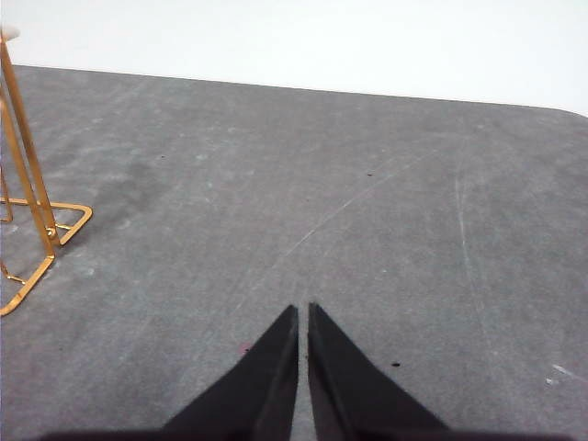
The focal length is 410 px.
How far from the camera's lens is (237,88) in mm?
665

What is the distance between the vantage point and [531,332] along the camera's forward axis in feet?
0.92

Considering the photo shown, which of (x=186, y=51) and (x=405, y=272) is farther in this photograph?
(x=186, y=51)

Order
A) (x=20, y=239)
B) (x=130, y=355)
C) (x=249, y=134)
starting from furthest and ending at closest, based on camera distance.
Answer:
(x=249, y=134) → (x=20, y=239) → (x=130, y=355)

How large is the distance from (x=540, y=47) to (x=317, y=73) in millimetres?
346

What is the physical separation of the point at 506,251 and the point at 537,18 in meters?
0.46

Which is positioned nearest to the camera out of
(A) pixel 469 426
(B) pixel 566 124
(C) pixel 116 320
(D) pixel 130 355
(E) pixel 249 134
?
(A) pixel 469 426

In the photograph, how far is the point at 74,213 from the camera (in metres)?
0.35

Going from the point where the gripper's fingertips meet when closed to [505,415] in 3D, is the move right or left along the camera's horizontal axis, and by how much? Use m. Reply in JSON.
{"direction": "right", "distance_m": 0.111}

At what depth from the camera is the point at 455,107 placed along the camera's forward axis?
663 millimetres

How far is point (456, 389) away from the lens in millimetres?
239

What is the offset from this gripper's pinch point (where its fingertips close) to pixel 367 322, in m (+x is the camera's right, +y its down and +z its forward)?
(0.043, 0.040, 0.152)

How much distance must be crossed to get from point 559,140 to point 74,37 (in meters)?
0.75

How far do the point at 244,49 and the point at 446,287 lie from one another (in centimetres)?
51.7

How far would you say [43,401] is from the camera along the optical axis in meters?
0.22

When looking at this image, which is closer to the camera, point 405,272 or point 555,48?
point 405,272

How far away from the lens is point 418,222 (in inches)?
14.97

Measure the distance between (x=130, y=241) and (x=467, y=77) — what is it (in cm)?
58.2

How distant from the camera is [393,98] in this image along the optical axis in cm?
68.2

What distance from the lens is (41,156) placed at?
43.3 centimetres

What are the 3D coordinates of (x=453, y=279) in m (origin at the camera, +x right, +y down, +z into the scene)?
(0.116, 0.047, 0.318)

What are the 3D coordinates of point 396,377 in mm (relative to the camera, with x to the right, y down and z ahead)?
(55, 92, 243)

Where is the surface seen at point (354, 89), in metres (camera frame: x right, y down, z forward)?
(0.088, -0.216, 0.690)

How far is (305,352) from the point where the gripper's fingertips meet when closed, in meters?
0.14

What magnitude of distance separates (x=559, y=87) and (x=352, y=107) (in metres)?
0.34

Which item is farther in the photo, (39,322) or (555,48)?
(555,48)

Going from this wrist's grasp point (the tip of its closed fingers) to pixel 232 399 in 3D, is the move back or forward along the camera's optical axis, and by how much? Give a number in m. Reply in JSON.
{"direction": "back", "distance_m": 0.048}
